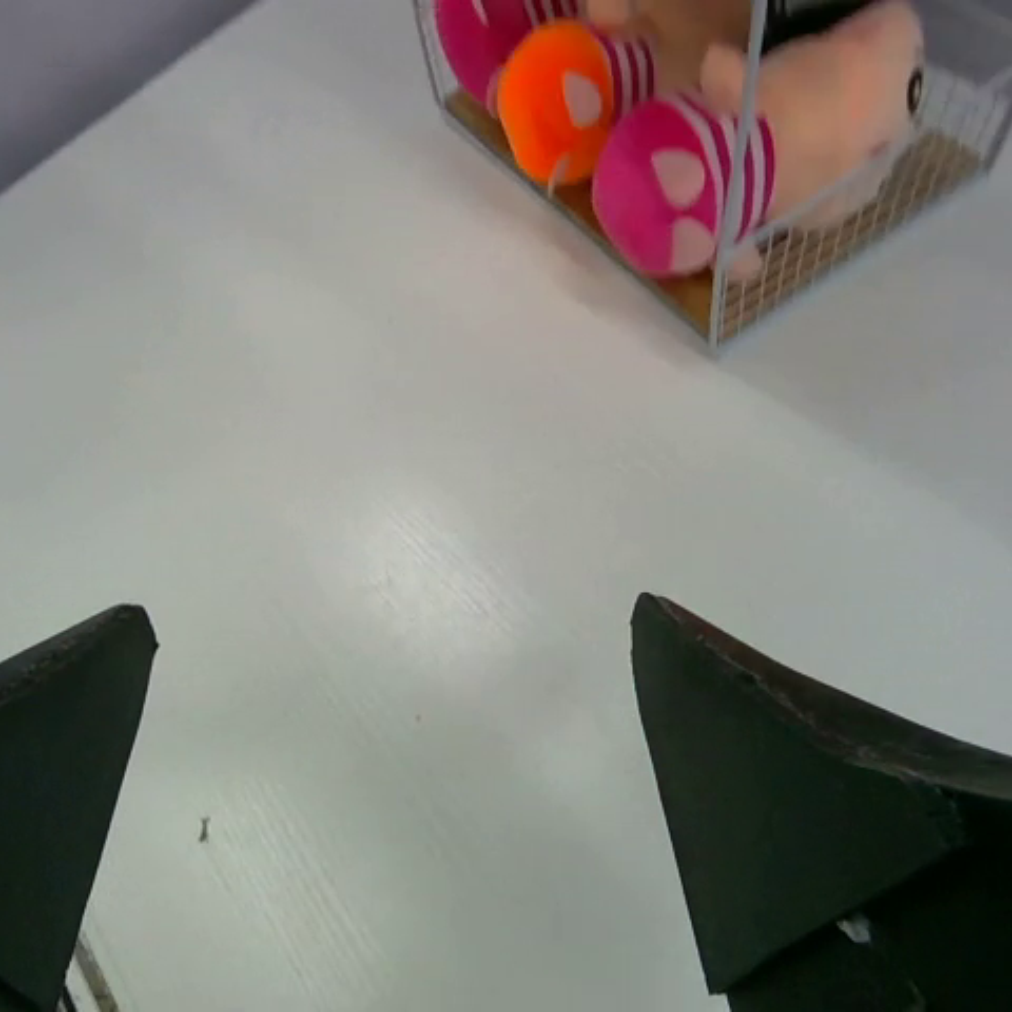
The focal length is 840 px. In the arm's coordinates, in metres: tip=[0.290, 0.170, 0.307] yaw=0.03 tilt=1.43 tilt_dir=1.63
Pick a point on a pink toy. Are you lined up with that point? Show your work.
Pink toy: pixel (838, 95)
Going straight down, the gripper lands at: (539, 861)
Error right in the picture ≈ 0.181 m
Error up in the picture ≈ 0.307 m
Picture right, in the arm's axes = (cos(yaw), sin(yaw)) = (cos(0.03), sin(0.03)) = (1.000, 0.030)
Picture up, in the arm's axes = (-sin(yaw), cos(yaw)) = (-0.030, 1.000)
Move = error right × picture right + error up × picture up = 0.181 × (1.000, 0.030) + 0.307 × (-0.030, 1.000) = (0.172, 0.312) m
Goal = tip + move = (0.290, 0.170) + (0.172, 0.312) = (0.462, 0.482) m
Distance to move = √(0.172² + 0.312²) = 0.356 m
Lined up (within 0.02 m)? 0.356 ≥ 0.02, so no
